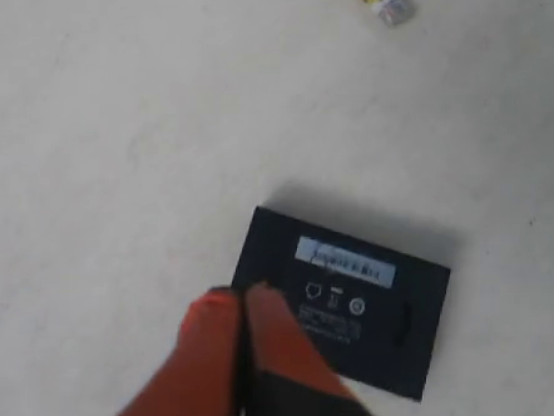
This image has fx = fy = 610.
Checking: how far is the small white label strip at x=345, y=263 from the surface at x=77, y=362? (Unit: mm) Approximately 120 millimetres.
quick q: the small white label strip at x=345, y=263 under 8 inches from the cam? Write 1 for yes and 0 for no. 0
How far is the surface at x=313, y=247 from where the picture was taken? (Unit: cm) 26 centimetres from the camera.
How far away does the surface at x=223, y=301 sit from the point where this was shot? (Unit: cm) The depth is 11 centimetres.
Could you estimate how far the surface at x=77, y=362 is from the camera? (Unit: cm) Roughly 26 centimetres from the viewpoint.
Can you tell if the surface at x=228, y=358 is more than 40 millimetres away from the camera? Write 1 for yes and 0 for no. 1
